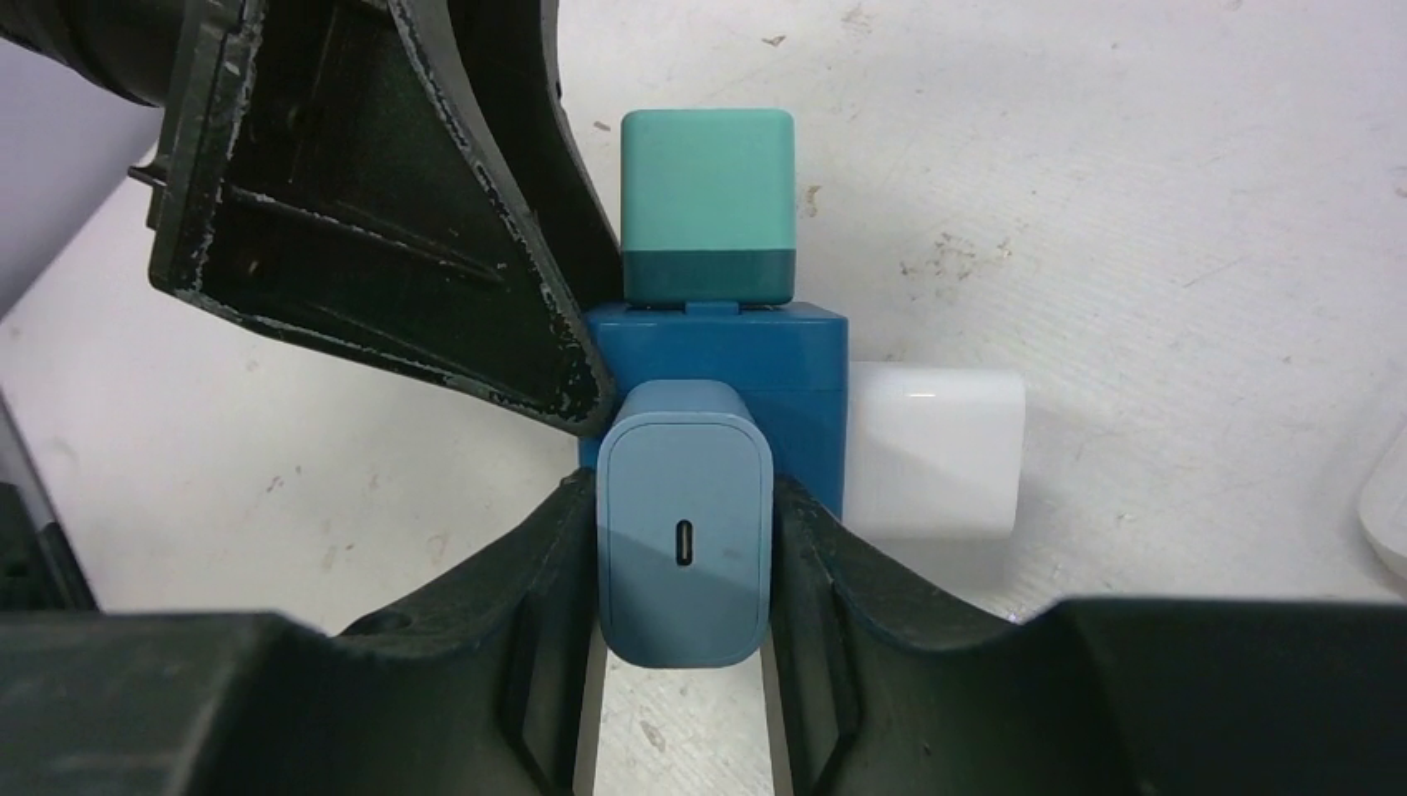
With only the camera's flash as light, would the light blue plug at (686, 455) receive more flash light than the teal plug at (705, 158)? Format: JSON
Answer:
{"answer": "yes"}
If a point cloud filter discards everything nearer than a cutoff distance, which of the teal plug at (705, 158) or the light blue plug at (686, 455) could survive while the other is cut? Format: JSON
Answer:
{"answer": "the teal plug"}
